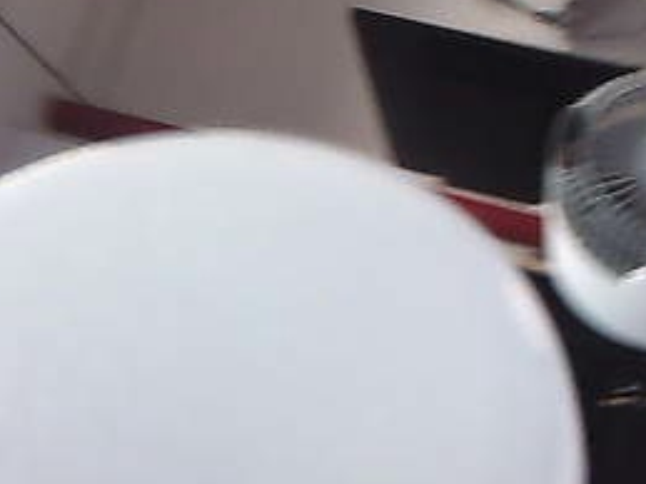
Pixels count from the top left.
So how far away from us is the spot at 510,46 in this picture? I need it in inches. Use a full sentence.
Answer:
Along the camera's viewing axis, the spot at 510,46 is 52.3 in out.
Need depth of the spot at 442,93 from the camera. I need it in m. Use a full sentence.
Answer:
Measured from the camera, the spot at 442,93 is 1.533 m away.
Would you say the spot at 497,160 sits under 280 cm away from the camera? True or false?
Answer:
True.
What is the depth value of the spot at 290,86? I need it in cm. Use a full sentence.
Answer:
The z-distance from the camera to the spot at 290,86 is 396.9 cm.
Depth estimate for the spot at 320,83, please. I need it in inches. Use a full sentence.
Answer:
The z-distance from the camera to the spot at 320,83 is 155.5 in.
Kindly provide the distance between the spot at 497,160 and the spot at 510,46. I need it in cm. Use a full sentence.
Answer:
The straight-line distance between the spot at 497,160 and the spot at 510,46 is 38.4 cm.
